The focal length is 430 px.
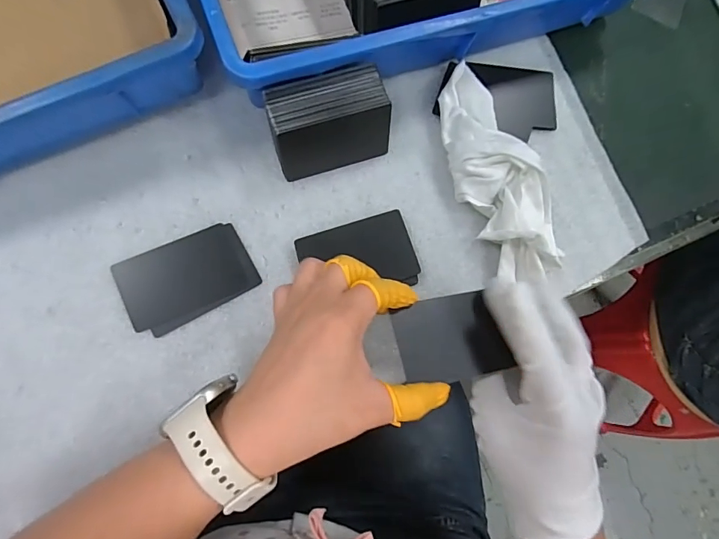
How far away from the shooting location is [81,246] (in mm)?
313

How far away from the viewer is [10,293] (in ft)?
0.988

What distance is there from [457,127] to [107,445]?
344 millimetres

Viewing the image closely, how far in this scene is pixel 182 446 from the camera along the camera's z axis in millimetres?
209

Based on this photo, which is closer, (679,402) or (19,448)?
(19,448)

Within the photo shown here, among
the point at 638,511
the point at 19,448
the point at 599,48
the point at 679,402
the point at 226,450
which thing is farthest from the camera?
the point at 638,511

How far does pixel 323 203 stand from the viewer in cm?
34.2

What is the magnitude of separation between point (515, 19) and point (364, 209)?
0.189 meters

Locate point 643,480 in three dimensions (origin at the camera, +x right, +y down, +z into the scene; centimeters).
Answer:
(67.9, 50.4, 103.7)

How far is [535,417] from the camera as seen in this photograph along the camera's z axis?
0.806 feet

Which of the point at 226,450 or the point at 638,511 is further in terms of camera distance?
the point at 638,511

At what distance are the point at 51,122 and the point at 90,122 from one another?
23 mm

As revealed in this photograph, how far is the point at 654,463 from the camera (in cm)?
104.9

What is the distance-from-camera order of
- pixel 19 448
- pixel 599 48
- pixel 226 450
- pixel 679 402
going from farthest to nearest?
pixel 679 402 → pixel 599 48 → pixel 19 448 → pixel 226 450

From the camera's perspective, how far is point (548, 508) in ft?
0.823

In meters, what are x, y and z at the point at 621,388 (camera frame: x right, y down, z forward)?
(0.661, 0.301, 1.096)

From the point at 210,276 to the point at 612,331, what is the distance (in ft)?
2.263

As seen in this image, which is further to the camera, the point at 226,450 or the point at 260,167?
the point at 260,167

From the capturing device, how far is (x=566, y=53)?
0.394 meters

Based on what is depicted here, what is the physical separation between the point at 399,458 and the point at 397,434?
0.071 ft

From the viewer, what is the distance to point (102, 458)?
29.3 centimetres

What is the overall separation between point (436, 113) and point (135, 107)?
0.225 metres

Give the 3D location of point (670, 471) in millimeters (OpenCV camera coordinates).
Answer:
(759, 493, 1059)
